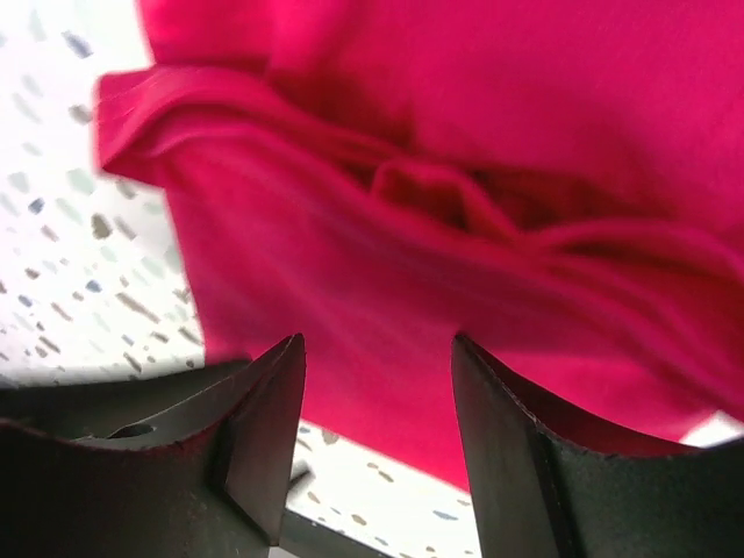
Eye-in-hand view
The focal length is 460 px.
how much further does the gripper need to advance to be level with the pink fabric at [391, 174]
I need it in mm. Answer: 16 millimeters or so.
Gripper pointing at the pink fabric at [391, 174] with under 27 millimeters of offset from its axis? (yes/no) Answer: No.
